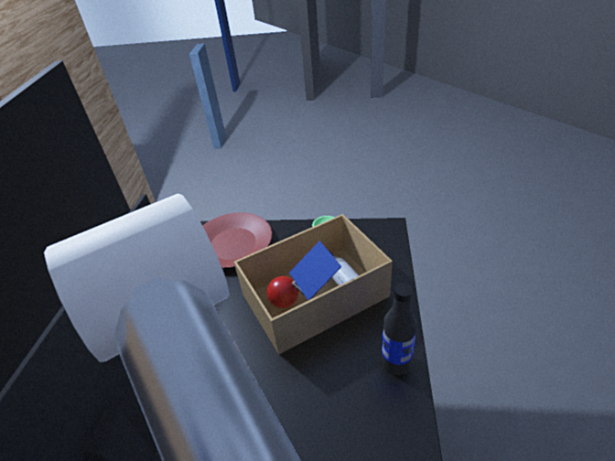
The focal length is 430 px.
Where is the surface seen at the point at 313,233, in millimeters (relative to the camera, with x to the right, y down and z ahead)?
(15, 9, 1067)

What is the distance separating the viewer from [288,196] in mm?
2559

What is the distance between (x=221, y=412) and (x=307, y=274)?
0.71 m

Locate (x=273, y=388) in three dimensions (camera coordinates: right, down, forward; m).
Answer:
(-0.070, 0.324, 0.876)

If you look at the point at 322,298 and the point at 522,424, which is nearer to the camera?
the point at 322,298

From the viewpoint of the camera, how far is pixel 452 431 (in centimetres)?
147.7

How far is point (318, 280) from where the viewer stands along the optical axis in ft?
3.08

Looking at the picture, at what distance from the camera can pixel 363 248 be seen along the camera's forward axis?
41.17 inches

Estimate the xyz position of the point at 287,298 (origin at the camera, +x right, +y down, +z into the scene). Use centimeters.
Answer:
(-4.5, 15.7, 98.2)

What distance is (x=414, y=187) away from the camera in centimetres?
252.3

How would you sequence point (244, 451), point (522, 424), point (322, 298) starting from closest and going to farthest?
1. point (244, 451)
2. point (322, 298)
3. point (522, 424)

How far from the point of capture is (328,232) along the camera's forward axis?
109.3 centimetres

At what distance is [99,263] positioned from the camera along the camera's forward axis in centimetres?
30.0

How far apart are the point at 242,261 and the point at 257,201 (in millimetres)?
1573

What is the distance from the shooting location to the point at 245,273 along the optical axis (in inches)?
40.42

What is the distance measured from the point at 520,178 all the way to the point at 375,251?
6.135 feet

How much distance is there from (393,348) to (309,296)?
210 millimetres

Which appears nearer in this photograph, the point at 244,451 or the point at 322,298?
the point at 244,451

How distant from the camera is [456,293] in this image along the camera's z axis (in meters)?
1.92

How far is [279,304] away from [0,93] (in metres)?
1.28

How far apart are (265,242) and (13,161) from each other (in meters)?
0.61

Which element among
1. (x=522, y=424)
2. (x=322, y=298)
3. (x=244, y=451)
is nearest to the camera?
(x=244, y=451)
